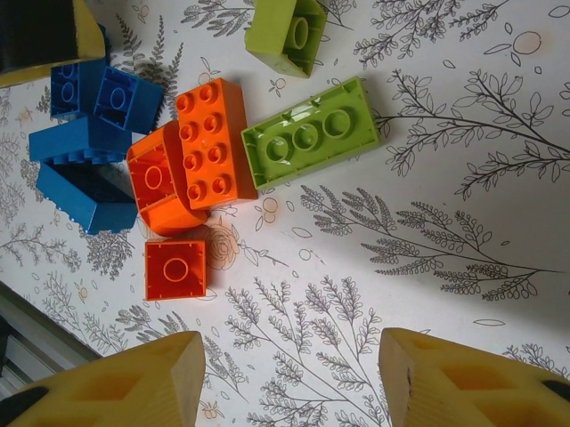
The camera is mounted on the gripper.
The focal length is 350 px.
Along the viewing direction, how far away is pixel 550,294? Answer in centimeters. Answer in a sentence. The camera is 13 cm from pixel 550,294.
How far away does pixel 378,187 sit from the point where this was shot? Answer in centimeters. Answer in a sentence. It's about 16 cm away.
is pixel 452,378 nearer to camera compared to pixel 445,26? Yes.
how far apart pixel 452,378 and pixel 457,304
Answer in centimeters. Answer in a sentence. It's about 8 cm.
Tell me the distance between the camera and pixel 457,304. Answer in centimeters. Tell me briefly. About 15 cm.
